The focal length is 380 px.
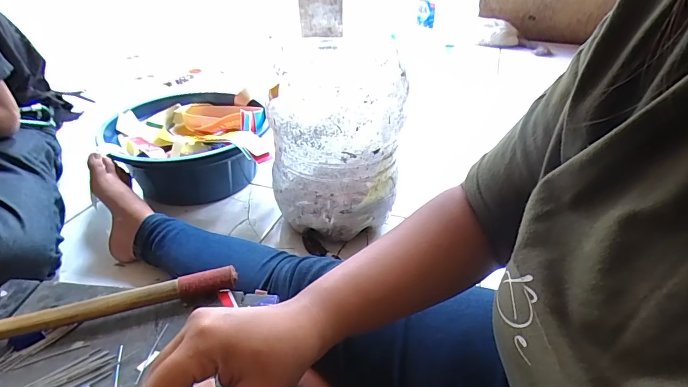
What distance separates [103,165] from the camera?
690mm

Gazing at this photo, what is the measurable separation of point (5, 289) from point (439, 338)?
428 millimetres

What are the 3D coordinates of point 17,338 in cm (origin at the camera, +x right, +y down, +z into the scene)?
(-27.8, 12.4, 32.7)

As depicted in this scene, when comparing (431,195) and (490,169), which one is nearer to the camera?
(490,169)

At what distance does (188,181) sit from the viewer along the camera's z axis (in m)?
0.771

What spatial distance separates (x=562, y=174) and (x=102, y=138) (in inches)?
32.52

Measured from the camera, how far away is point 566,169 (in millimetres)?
206

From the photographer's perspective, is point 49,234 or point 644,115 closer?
point 644,115

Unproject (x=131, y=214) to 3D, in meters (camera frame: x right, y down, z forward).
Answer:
(-0.381, 0.038, 0.688)

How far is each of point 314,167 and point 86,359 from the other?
1.278 feet

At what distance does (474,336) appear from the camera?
381 millimetres

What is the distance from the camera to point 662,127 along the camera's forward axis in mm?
167

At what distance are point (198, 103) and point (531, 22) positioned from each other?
1.934 m

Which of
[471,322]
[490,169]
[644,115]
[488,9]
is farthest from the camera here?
[488,9]

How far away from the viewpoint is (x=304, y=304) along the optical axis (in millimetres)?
264

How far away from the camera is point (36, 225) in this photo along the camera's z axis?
598 millimetres

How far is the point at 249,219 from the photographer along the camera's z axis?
0.786 metres

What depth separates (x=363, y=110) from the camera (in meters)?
0.564

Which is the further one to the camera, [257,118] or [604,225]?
[257,118]

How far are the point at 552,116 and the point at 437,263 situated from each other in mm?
135

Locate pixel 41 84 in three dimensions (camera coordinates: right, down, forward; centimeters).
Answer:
(-67.1, -24.2, 85.4)

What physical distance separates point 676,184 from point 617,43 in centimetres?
8.4

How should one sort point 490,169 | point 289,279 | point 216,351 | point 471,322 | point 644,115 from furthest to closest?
1. point 289,279
2. point 471,322
3. point 490,169
4. point 216,351
5. point 644,115
